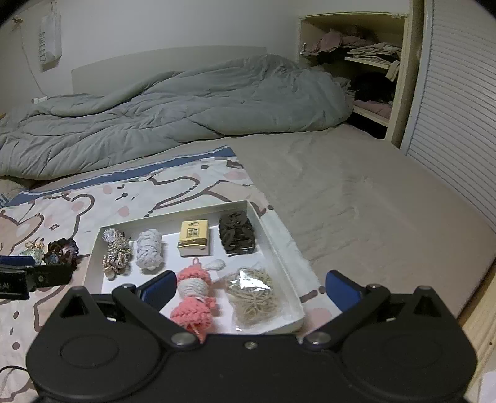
**Question:** Report the depth value at the bear-print blanket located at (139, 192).
[A] 22 inches
[B] 72 inches
[C] 40 inches
**Answer:** [A] 22 inches

**Question:** What does the yellow box measure across? No need to be exact.
**Answer:** 2 inches.

**Question:** Checking: how far is the grey duvet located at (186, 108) from my camera right now?
[A] 173 inches
[B] 32 inches
[C] 98 inches
[D] 56 inches
**Answer:** [B] 32 inches

**Question:** the depth at the dark scrunchie?
[A] 13 inches
[B] 5 inches
[C] 3 inches
[D] 8 inches
**Answer:** [A] 13 inches

